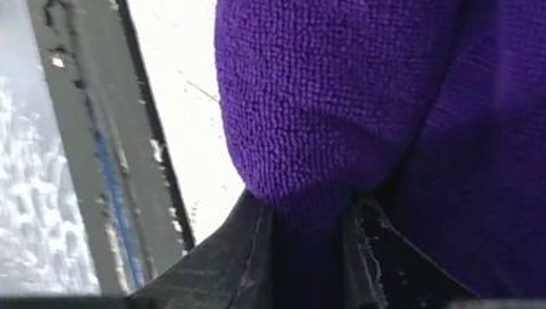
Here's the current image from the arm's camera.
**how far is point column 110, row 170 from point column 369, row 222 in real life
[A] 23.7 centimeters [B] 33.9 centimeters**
A

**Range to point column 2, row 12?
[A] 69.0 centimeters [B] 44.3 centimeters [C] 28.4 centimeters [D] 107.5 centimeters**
B

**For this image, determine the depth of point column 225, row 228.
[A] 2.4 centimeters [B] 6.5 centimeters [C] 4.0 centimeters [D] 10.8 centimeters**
D

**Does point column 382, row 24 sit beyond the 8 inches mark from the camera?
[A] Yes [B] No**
B

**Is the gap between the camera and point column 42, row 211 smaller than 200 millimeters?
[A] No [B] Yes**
A

